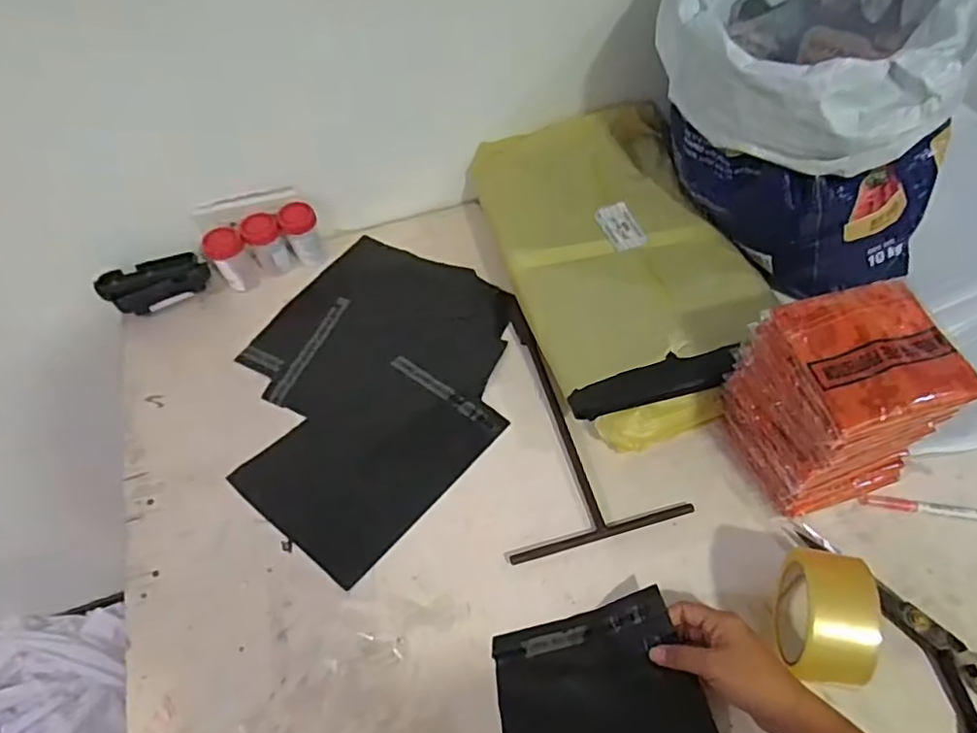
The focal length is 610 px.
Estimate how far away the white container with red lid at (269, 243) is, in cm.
74.8
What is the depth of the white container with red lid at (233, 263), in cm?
72.9
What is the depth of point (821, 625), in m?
0.47
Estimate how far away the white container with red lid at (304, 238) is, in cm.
75.3
